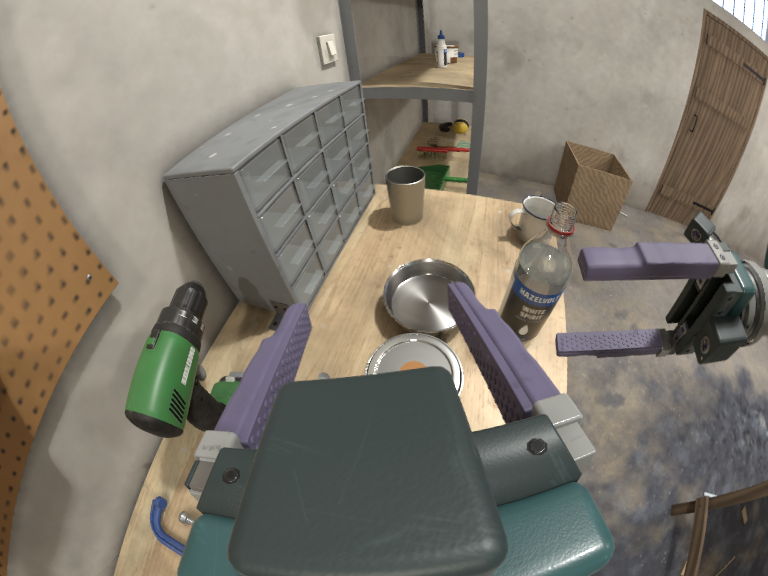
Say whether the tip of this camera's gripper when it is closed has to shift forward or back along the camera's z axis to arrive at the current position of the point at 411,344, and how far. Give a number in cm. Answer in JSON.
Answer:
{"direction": "forward", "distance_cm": 16.0}

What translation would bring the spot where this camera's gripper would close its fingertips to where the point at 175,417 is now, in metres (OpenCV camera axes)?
(-0.198, 0.114, 0.047)

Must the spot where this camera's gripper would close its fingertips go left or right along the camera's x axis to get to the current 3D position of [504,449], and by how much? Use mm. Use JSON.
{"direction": "right", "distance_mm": 29}

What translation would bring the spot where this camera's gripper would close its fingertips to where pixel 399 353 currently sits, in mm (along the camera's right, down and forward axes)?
(21, 62, 154)

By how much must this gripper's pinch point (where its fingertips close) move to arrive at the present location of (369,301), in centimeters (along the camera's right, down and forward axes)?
(-2.2, 1.3, 35.4)

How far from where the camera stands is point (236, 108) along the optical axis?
420 millimetres

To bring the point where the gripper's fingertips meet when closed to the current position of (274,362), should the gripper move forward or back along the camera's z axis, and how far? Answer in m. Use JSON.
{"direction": "back", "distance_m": 0.057}

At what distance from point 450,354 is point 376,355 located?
82 millimetres

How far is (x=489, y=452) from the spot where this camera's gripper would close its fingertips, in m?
0.121

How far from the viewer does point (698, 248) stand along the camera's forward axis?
103mm

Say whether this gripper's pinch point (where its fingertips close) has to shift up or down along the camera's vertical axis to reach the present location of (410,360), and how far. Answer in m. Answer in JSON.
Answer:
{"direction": "down", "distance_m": 0.069}

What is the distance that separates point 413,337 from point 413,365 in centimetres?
3.4

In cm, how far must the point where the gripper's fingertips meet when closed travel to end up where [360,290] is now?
37.4

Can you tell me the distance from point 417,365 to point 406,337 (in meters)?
0.037

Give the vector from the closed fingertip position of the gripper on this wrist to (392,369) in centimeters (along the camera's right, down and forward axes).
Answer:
(1.3, 7.8, 14.3)

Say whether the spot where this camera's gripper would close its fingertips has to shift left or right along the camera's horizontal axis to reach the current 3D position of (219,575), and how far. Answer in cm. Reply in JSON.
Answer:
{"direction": "left", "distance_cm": 2.5}

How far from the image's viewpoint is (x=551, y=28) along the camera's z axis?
1253 millimetres

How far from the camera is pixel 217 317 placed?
1.641 ft

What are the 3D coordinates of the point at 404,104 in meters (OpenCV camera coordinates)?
(0.109, -0.973, 1.354)

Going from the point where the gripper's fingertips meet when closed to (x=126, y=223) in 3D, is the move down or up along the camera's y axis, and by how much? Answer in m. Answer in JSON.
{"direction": "up", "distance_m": 0.098}
